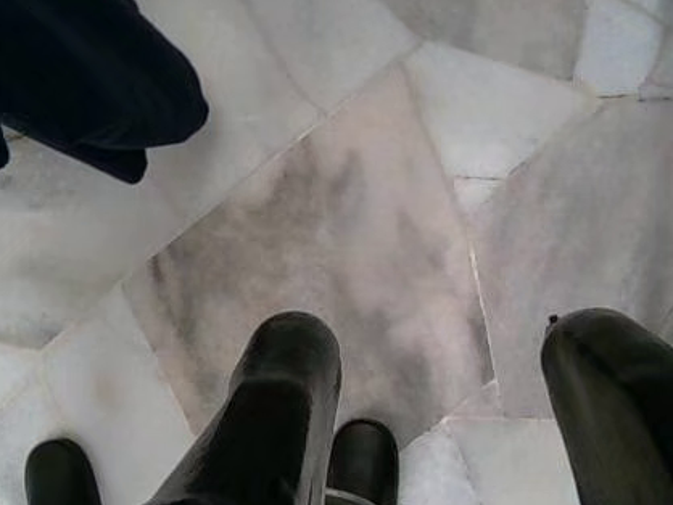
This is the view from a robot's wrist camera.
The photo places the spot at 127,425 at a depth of 649 millimeters.
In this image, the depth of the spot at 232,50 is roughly 702 millimeters.
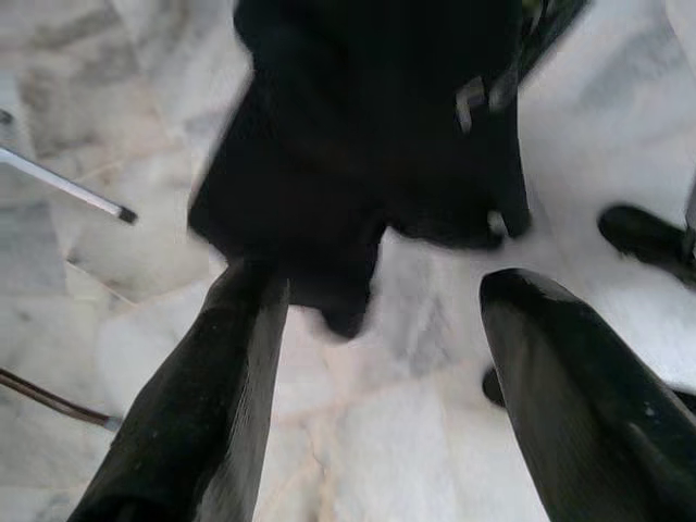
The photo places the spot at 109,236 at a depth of 872 millimeters.
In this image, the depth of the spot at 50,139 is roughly 953 millimeters.
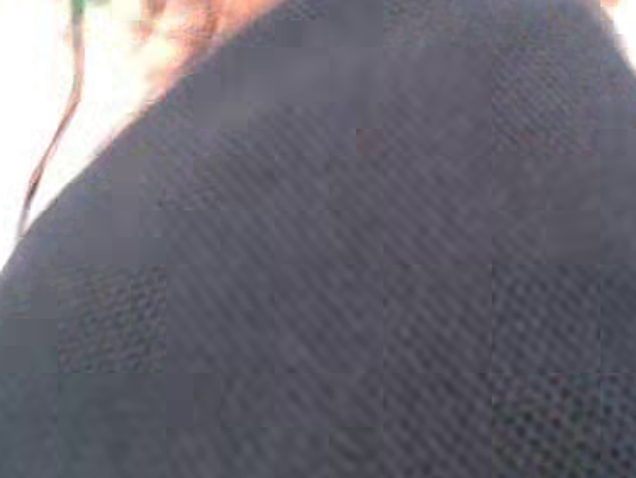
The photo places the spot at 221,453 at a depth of 61 millimeters.
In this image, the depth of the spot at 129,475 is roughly 60 millimeters.
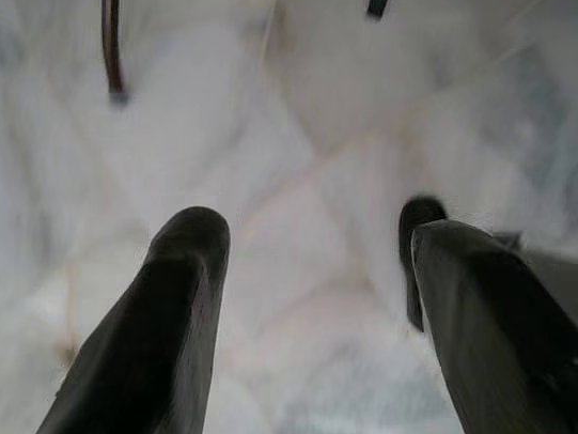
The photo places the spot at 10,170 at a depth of 681 millimeters.
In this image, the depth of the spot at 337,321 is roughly 626 millimeters.
